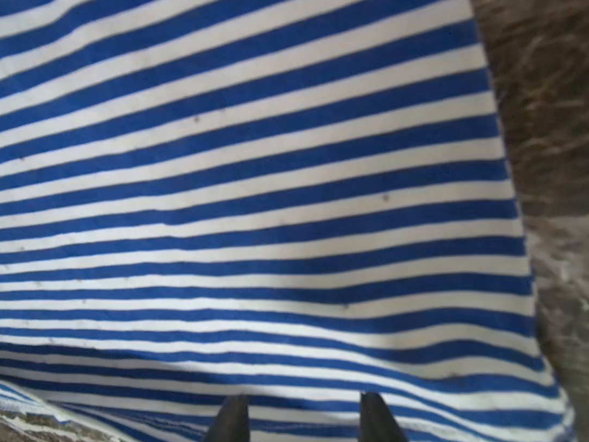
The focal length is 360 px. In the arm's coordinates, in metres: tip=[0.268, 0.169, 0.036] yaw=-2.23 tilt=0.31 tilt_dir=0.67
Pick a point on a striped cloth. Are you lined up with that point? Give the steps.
Striped cloth: at (147, 172)
Where the gripper would land: (328, 347)
Offset right in the image: about -0.059 m
Offset up in the image: about 0.049 m
Image right, in the arm's axes = (cos(yaw), sin(yaw)) = (cos(-2.23), sin(-2.23)) = (-0.612, -0.790)
Image up, in the arm's axes = (-sin(yaw), cos(yaw)) = (0.790, -0.612)
Move = offset right * image right + offset up * image up = -0.059 * (-0.612, -0.790) + 0.049 * (0.790, -0.612) = (0.075, 0.017) m
Target = tip + move = (0.268, 0.169) + (0.075, 0.017) = (0.343, 0.186) m
Distance to move = sqrt(0.075^2 + 0.017^2) = 0.077 m
Lined up (within 0.02 m)? 0.077 >= 0.02, so no
